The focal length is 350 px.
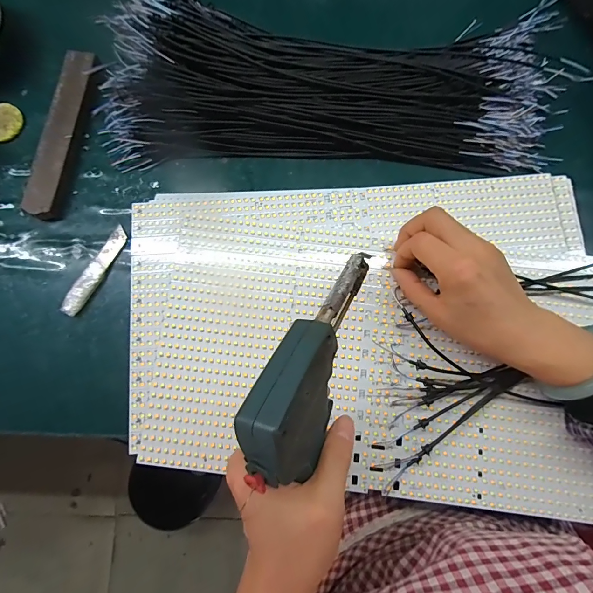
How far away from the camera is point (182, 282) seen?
32.8cm

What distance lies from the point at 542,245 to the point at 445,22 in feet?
0.99

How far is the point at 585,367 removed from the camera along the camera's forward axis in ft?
0.81

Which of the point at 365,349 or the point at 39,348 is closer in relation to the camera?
the point at 365,349

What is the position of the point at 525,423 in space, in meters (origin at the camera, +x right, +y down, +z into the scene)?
(0.202, 0.112, 0.304)

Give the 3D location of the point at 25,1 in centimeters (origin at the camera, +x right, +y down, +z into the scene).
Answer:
(-34.2, -37.3, 43.6)

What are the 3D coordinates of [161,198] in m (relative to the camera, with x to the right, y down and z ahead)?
(-0.137, -0.099, 0.348)

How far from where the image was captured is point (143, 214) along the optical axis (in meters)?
0.34

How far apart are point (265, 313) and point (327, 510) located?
171 mm

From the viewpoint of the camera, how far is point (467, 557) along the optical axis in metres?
0.22

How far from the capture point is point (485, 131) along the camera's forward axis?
1.240 ft

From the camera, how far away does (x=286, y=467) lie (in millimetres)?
184

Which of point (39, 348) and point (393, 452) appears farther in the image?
point (39, 348)

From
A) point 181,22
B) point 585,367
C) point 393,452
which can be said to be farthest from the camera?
point 181,22

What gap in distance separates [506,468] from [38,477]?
111.1 centimetres

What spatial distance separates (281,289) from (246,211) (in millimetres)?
87

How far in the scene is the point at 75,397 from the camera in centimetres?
36.5

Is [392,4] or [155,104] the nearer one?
[155,104]

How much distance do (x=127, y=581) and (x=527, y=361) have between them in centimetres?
126.0

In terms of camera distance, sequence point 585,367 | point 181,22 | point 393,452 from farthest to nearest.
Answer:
point 181,22 → point 393,452 → point 585,367

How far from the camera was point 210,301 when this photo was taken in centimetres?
32.5

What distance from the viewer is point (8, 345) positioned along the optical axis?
35.6cm

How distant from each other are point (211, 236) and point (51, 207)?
0.19 m
